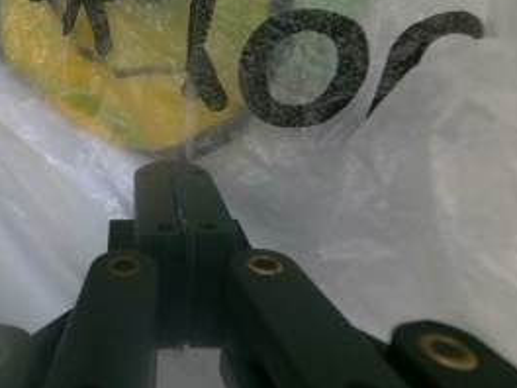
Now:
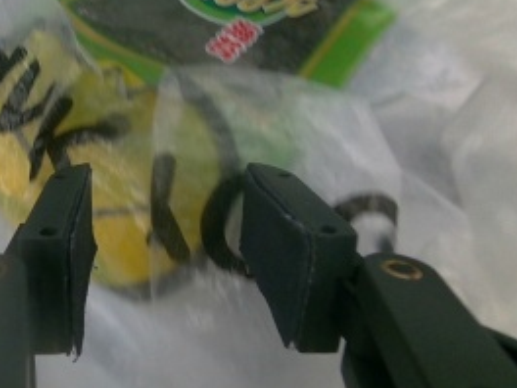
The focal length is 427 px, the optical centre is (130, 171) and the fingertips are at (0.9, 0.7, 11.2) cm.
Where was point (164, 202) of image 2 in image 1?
[201, 47]
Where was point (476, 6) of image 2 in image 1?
out of view
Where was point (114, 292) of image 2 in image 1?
[146, 155]
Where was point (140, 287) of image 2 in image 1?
[174, 147]
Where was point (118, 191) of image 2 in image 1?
[157, 46]
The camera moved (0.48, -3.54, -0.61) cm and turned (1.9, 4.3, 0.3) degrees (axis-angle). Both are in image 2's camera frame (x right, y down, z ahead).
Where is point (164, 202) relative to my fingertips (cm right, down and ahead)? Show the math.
Match in image 1: (201, 47)
Lens distortion: small
Without the rotation = (201, 47) rotated by (-1.9, -4.3, -0.3) degrees = (167, 63)
Parallax in y = 63 - 202 = -139 px
Pixels from centre = 63 - 171 = -108 px
Depth = (focal length * move down - pixels from centre * move ahead) / parallax = (427 * (-3.54) - (-108) * (-0.61)) / (-139) = (-1511.58 - 65.88) / (-139) = -1577.46 / (-139) = 11.3 cm
Right of the camera = (x - centre x) * depth / focal length = (164 - 130) * 11.3 / 427 = 0.9 cm
Down from the camera = (y - centre y) * depth / focal length = (202 - 171) * 11.3 / 427 = 0.8 cm
Offset = (right, down, depth) - fingertips = (0.9, 0.8, 11.3) - (0.9, 0.7, 11.2) = (0.0, 0.1, 0.1) cm
Between the fingers? yes
